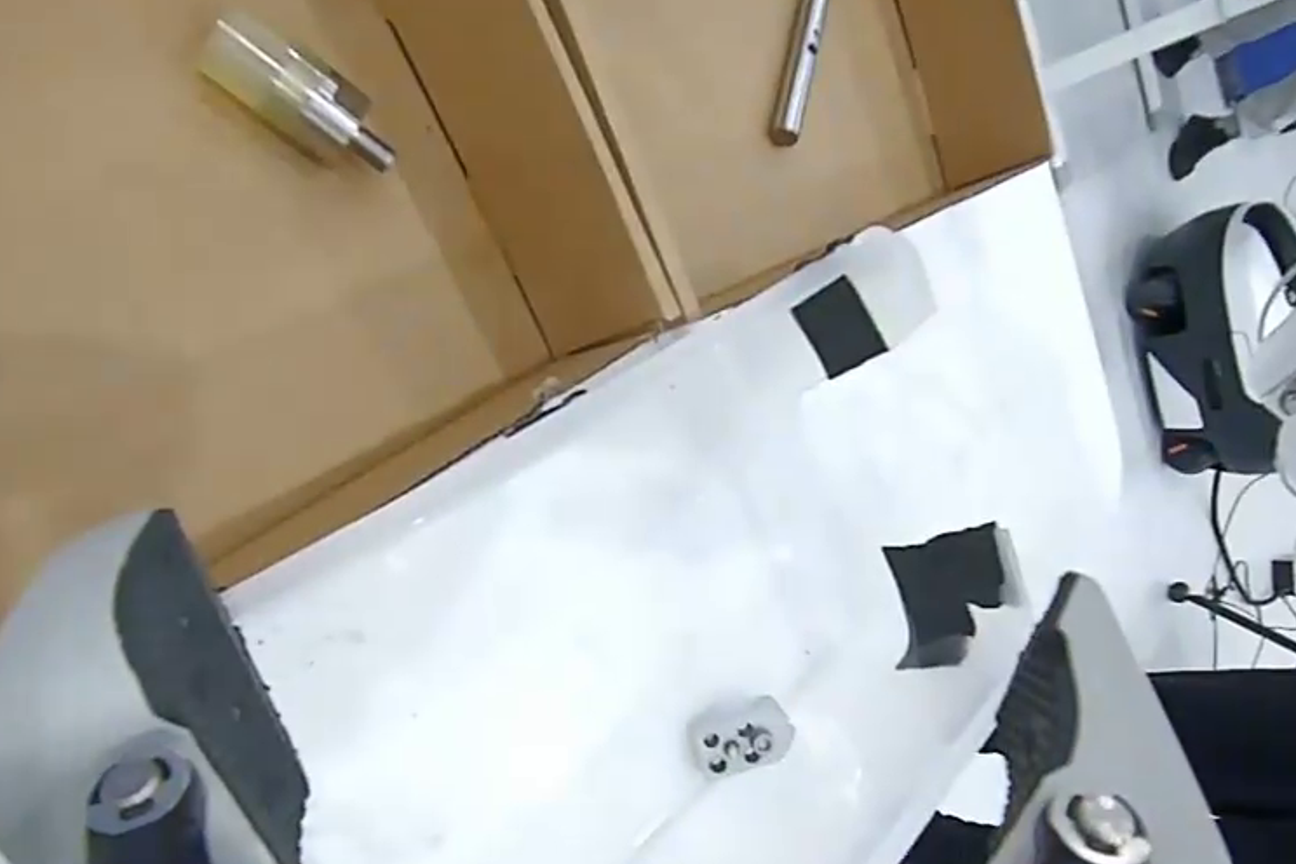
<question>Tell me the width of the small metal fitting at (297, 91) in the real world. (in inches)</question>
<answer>1.0 inches</answer>
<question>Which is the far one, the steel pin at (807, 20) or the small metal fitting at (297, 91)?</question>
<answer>The steel pin</answer>
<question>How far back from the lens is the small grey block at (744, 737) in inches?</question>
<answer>13.8 inches</answer>
